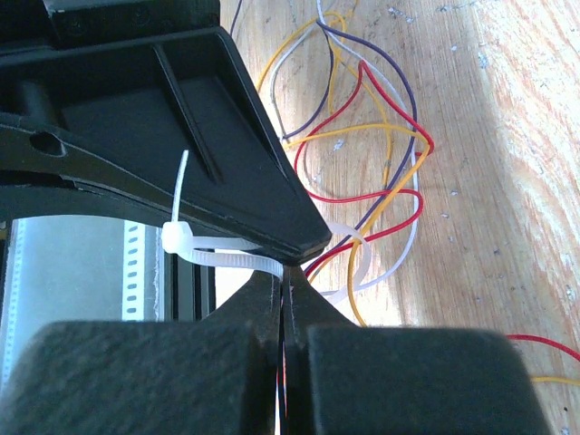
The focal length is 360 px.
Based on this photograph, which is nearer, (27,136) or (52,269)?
(27,136)

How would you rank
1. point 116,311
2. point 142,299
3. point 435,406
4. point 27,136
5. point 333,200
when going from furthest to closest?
1. point 116,311
2. point 142,299
3. point 333,200
4. point 27,136
5. point 435,406

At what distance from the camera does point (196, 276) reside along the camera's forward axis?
0.280m

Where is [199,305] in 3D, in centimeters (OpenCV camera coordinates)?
(-7.1, 6.6, 27.3)

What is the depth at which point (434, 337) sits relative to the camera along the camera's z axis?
0.107 ft

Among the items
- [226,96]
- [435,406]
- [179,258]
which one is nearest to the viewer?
[435,406]

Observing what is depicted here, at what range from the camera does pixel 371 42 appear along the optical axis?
208mm

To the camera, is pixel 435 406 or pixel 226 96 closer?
pixel 435 406

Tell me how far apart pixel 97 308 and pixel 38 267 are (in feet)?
0.728

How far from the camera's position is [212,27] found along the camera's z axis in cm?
11.9

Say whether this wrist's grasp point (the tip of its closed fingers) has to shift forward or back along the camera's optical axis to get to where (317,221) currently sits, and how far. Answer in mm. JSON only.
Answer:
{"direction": "back", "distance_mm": 41}

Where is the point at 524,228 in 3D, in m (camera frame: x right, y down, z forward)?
(0.097, 0.004, 0.148)

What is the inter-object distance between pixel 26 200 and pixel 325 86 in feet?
0.569

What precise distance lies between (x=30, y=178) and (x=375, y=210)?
0.494 ft

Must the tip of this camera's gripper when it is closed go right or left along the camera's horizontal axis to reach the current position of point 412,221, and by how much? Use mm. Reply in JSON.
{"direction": "right", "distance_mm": 66}

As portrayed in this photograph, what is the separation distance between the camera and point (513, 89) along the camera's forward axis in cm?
15.7

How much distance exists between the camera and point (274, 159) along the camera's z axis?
0.114 metres

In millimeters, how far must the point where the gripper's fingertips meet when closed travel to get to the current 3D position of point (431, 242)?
77

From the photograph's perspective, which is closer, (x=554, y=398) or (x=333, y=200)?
(x=554, y=398)

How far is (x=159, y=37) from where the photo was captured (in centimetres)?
11.1

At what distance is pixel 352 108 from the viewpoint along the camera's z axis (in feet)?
0.689

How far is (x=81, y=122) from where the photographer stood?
106 millimetres

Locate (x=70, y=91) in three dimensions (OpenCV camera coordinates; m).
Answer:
(-0.067, -0.039, 0.106)

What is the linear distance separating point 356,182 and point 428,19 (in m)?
0.094

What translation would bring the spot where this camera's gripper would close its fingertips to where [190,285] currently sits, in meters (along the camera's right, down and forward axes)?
(-0.074, 0.034, 0.132)

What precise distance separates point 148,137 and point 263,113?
0.036 m

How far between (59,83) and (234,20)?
9.00 inches
